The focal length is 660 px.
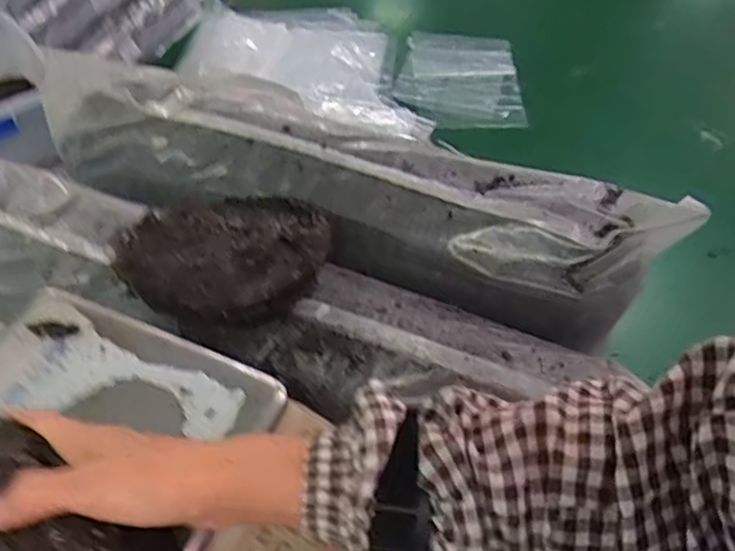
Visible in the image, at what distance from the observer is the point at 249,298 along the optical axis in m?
0.608

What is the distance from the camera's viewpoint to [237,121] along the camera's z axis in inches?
31.56

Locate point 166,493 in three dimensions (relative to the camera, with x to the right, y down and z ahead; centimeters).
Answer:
(-9.9, 10.7, 32.6)

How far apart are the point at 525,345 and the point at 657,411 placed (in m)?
0.359

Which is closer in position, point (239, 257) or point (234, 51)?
point (239, 257)

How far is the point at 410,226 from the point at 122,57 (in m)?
1.668

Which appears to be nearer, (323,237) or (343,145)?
(323,237)

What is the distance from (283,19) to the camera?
2513 millimetres

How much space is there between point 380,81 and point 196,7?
708mm

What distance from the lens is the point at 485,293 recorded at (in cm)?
70.9

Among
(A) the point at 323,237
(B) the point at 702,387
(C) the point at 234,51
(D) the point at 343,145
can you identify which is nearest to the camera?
(B) the point at 702,387

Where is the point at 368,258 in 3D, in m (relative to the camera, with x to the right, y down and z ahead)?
(0.002, -0.019, 0.727)

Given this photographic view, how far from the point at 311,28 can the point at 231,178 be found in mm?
1868

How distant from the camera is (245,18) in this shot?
245.8 centimetres

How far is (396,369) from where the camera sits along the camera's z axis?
0.624 m

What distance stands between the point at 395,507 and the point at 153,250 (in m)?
0.427

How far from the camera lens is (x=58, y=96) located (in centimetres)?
88.4

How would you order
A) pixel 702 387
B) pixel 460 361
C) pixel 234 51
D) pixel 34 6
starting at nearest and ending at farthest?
pixel 702 387 < pixel 460 361 < pixel 34 6 < pixel 234 51

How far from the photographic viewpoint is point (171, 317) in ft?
2.077

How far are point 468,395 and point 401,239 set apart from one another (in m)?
0.368

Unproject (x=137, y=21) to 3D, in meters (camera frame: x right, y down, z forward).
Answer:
(-0.730, -0.807, 2.112)

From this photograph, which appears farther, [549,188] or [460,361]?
[549,188]

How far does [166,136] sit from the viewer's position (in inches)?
32.58
